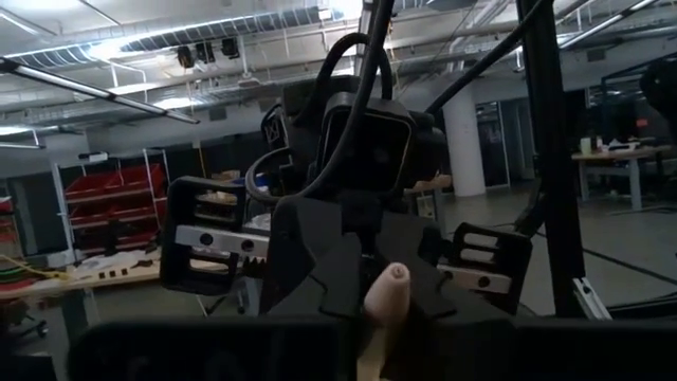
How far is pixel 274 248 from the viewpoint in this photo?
147 millimetres

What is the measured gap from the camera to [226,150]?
4.845 metres

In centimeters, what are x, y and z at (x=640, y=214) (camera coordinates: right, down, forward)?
(347.0, 24.1, 391.8)

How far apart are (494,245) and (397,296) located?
0.140 meters

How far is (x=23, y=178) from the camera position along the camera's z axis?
14.459 feet

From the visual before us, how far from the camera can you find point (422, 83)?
204.52 inches

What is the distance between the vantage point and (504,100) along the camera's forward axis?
509.9 centimetres

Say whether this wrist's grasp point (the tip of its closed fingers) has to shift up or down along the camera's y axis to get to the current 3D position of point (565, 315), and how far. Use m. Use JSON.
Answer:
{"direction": "down", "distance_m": 0.162}

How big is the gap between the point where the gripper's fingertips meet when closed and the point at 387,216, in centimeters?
6.2

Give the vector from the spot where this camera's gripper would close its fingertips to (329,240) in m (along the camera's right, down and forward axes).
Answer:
(-0.015, 0.000, 0.029)

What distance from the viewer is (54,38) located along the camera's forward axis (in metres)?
3.613

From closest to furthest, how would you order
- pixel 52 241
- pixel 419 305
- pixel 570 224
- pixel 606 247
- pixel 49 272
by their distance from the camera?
pixel 419 305, pixel 570 224, pixel 49 272, pixel 606 247, pixel 52 241

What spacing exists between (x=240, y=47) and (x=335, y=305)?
4902 millimetres

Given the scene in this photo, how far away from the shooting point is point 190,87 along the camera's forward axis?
475.4cm

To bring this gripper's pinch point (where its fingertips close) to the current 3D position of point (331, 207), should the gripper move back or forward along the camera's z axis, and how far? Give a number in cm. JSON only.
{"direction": "forward", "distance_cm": 4.9}

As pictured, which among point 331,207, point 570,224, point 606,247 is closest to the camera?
point 331,207

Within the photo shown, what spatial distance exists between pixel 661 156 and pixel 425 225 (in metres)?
4.993

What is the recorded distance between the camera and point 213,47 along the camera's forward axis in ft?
14.178

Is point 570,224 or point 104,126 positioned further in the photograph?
point 104,126

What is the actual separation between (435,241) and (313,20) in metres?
4.074

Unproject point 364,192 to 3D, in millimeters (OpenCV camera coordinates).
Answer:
(13, -1, 182)

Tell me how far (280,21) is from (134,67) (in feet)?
7.054

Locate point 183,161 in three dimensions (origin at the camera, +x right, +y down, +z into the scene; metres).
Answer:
(-2.193, -0.448, 4.764)

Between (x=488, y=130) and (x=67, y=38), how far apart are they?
17.710 ft

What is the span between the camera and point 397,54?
4757 mm

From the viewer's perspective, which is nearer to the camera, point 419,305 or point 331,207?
point 419,305

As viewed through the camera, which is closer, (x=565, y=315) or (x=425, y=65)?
(x=565, y=315)
